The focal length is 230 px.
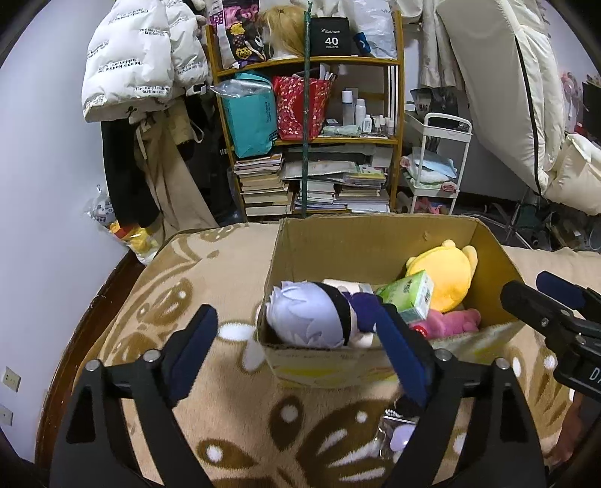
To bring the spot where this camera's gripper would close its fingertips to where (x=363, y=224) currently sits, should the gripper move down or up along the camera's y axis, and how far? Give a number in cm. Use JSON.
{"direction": "up", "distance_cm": 5.7}

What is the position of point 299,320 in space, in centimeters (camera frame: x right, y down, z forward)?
(0.2, 4.8, 14.4)

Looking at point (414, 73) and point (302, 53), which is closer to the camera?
point (302, 53)

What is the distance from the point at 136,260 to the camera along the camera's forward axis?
100.8 cm

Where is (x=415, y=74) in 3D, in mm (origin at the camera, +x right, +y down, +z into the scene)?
(560, -809, 764)

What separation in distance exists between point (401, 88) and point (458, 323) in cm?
79.5

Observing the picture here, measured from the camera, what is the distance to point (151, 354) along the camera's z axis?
65 mm

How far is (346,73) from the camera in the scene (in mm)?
840

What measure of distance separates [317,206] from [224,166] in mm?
453

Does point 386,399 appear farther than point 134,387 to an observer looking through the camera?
Yes

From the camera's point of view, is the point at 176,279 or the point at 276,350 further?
the point at 176,279

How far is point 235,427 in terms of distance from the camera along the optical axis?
171 millimetres

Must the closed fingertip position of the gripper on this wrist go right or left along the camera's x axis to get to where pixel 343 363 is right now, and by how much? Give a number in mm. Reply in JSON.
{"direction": "right", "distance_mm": 33}

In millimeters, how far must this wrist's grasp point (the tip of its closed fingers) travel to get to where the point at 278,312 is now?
27

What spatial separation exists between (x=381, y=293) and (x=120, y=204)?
0.933m

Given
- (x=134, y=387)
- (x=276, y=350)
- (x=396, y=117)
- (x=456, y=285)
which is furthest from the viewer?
(x=396, y=117)

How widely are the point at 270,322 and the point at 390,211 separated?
0.953m

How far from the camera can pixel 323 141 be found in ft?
2.675

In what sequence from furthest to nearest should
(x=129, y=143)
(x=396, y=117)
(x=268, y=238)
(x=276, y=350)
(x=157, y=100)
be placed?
(x=396, y=117), (x=129, y=143), (x=157, y=100), (x=268, y=238), (x=276, y=350)

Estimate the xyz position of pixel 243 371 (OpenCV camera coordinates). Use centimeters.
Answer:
(-5.9, 13.7, 22.0)

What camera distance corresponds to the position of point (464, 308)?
0.793 ft

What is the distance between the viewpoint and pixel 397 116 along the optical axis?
28.73 inches

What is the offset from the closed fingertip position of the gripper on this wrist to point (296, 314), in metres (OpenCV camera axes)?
(0.000, 0.010, 0.016)

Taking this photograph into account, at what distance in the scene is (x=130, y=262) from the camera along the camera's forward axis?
97.7 cm

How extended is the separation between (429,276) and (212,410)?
0.275 meters

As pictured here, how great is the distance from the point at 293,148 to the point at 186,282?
2.424ft

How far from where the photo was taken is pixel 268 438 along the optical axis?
0.534 ft
